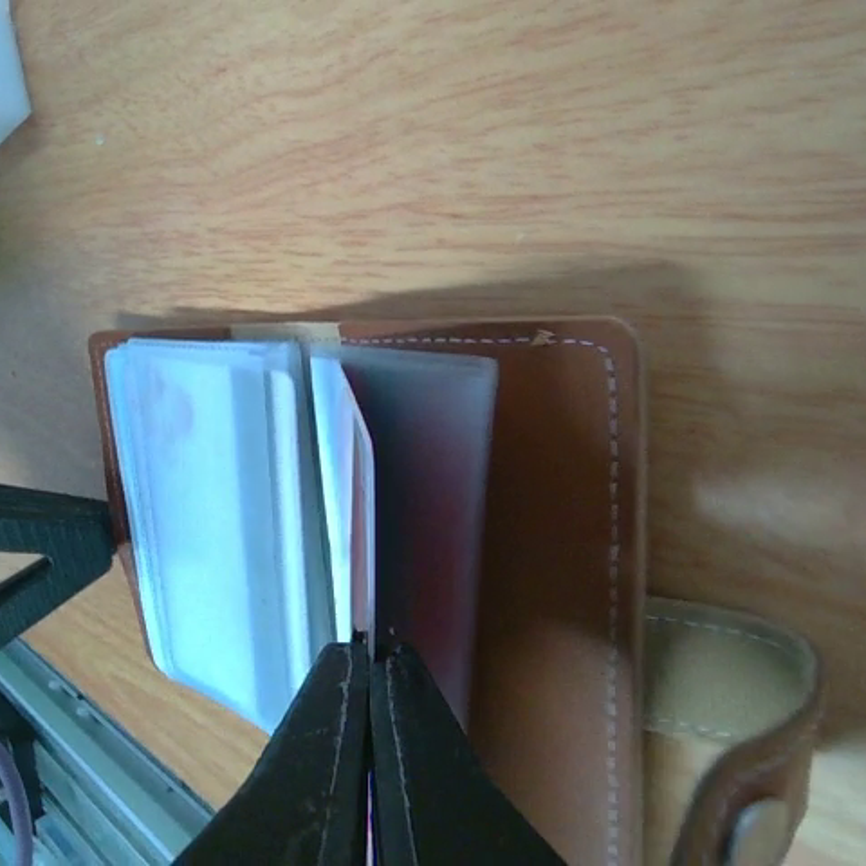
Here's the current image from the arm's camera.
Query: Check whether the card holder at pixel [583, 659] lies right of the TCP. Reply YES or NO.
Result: YES
